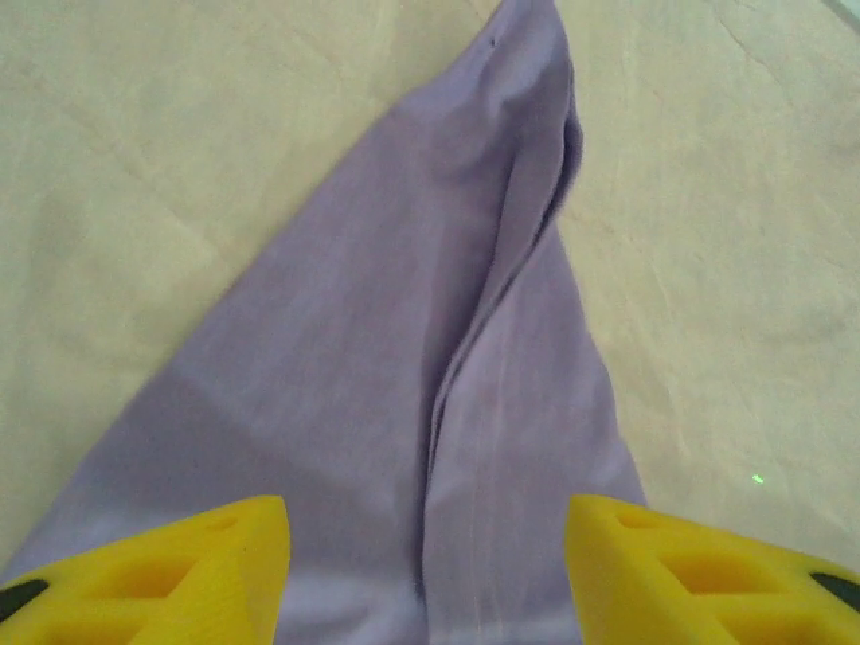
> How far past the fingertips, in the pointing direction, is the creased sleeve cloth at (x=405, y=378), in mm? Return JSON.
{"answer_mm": 67}
